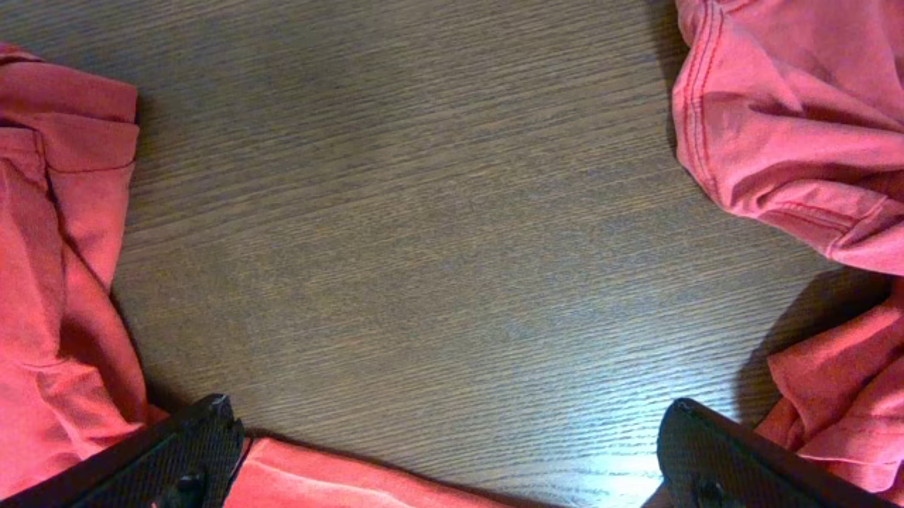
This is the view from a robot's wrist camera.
fingertips to the coral cloth seen at (788, 93), full move in tool frame pls It needs 14.5 cm to the right, 5.2 cm up and 13.4 cm forward.
